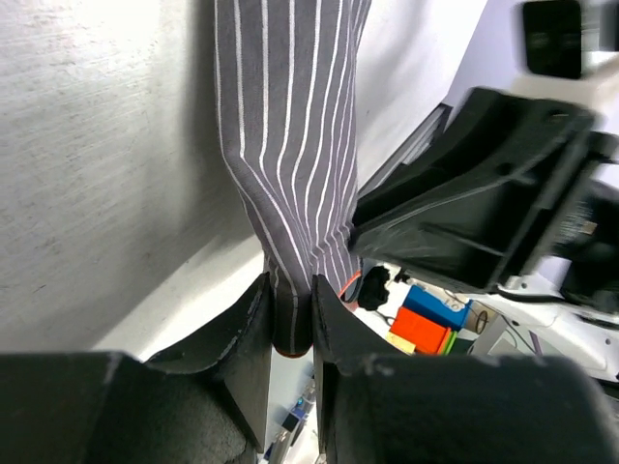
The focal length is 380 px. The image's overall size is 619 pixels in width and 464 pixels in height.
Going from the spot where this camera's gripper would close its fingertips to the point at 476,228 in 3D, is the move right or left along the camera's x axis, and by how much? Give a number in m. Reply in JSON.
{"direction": "right", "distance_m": 0.094}

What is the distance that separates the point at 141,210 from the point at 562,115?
18.7 cm

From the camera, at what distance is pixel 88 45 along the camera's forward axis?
0.076 metres

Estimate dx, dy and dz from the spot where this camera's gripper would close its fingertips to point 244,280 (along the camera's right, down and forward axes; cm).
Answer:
(-3.0, 0.8, 6.2)

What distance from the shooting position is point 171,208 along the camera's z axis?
4.93 inches

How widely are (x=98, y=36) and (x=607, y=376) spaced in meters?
0.542

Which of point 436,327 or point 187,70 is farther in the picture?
point 436,327

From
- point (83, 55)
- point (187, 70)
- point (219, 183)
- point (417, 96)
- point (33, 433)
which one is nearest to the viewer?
point (33, 433)

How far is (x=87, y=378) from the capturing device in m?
0.032

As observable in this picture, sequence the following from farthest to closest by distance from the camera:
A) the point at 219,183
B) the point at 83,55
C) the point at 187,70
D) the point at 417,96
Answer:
1. the point at 417,96
2. the point at 219,183
3. the point at 187,70
4. the point at 83,55

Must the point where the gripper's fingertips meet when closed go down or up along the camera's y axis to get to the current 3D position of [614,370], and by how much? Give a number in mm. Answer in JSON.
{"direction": "down", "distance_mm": 130}

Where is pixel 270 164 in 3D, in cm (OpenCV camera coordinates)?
(-1.3, -2.5, 13.2)

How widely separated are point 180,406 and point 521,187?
7.66 inches

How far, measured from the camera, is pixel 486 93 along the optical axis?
21.2 cm

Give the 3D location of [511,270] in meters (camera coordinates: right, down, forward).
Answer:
(0.111, 0.018, 0.205)

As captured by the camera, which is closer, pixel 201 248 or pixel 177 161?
pixel 177 161

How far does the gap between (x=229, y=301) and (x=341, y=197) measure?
85 mm

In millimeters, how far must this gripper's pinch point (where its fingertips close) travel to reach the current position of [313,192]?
36

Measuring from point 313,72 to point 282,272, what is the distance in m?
0.070

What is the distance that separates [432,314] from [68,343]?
9.105 feet

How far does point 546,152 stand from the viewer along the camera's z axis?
6.91 inches

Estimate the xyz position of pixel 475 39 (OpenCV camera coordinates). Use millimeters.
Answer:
(256, -301, 574)

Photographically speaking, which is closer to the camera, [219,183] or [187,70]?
[187,70]

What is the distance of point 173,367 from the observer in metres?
0.065

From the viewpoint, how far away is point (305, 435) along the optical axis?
94.7cm

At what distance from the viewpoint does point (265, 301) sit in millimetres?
114

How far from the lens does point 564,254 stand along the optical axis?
0.775 ft
